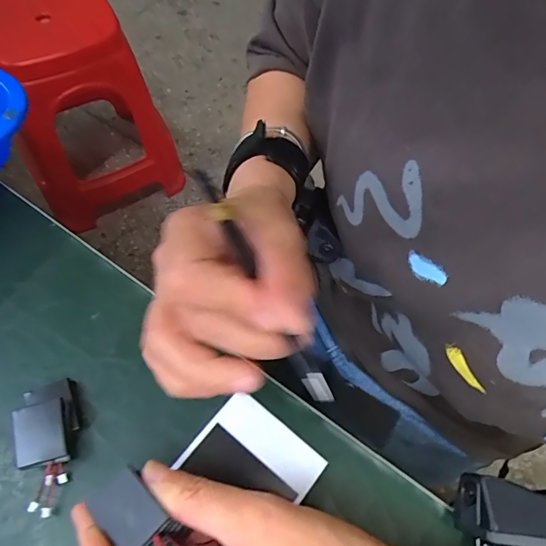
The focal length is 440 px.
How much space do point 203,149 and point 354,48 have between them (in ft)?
3.706

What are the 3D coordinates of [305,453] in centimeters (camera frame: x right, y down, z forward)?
(1.9, 10.3, 25.0)

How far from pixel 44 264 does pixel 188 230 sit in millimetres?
166

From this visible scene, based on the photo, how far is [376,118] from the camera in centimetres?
25.2

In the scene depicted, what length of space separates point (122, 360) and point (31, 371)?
54mm

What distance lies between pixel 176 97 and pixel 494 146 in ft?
4.552

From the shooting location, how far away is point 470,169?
0.211 m

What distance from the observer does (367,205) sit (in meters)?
0.271

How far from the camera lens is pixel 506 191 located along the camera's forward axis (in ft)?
0.665

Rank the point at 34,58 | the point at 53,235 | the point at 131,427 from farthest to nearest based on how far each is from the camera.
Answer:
the point at 34,58, the point at 53,235, the point at 131,427

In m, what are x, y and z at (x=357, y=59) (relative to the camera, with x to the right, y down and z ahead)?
(0.048, -0.120, 0.250)

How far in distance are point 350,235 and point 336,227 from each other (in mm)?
16

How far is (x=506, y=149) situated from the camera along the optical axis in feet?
0.637

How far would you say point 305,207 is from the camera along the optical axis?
12.34 inches

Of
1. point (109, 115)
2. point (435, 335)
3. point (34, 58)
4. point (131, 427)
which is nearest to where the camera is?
point (131, 427)

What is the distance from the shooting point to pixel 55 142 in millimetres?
975

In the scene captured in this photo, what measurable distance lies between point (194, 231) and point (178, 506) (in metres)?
0.121

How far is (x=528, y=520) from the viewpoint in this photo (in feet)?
0.674

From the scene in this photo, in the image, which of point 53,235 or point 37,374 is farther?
point 53,235

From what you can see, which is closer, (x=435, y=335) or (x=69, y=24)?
(x=435, y=335)

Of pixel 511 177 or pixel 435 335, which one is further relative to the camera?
pixel 435 335

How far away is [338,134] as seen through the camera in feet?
0.937

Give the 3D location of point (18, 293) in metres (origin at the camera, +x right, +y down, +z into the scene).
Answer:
(-0.168, 0.013, 0.292)
